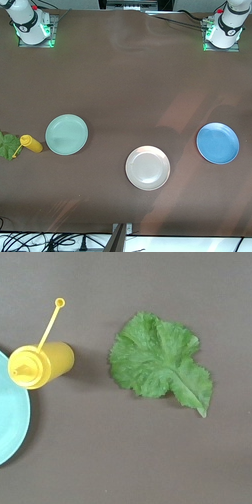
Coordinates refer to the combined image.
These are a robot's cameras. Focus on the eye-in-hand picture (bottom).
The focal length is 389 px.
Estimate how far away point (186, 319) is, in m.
0.544
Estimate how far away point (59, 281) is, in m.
0.540
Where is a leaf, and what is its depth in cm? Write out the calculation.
Pixel: (161, 362)
Endpoints: (113, 344), (211, 376)
Apparent size = √((211 − 113)² + (376 − 344)²) = 103 px
Physical size ≈ 14.6 cm
Distance = focal length × physical size / apparent size = 389 × 14.6 / 103 = 55.1 cm
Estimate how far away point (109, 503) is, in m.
0.591
